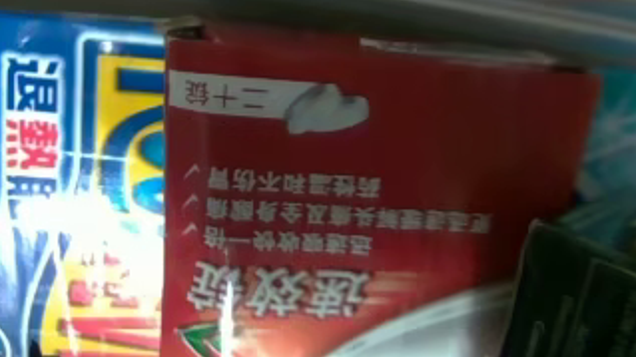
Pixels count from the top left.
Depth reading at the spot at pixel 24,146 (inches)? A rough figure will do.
5 inches.
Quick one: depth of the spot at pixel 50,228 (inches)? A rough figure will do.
5 inches.
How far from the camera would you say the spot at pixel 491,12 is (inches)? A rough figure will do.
6 inches.
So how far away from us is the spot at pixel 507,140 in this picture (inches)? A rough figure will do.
5 inches.
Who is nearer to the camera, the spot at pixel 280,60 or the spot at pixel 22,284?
The spot at pixel 280,60.
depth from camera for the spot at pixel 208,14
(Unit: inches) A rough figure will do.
6 inches.
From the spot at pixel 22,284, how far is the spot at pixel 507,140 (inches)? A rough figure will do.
4 inches.
